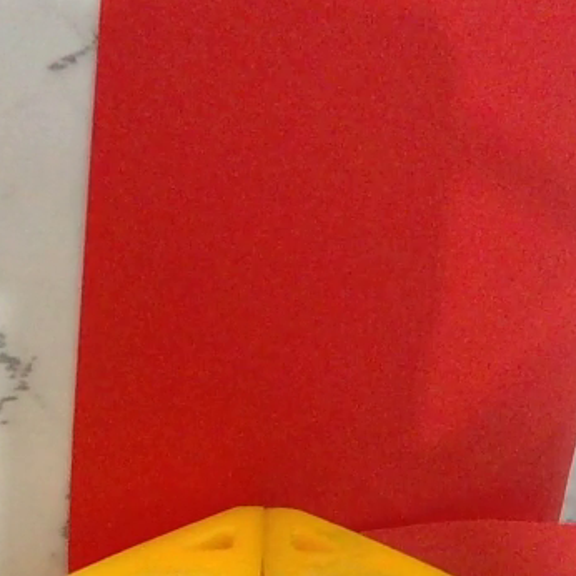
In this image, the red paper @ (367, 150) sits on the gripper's right.
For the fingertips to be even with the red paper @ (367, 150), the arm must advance 2cm.
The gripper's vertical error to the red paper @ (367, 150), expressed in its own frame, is 5cm up.
